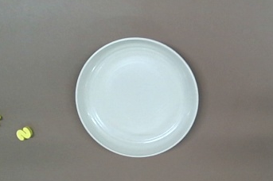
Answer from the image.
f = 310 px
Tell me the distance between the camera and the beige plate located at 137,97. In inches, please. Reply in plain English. Estimated at 20.3 inches.
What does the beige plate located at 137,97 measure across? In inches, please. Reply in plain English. It's about 7.8 inches across.
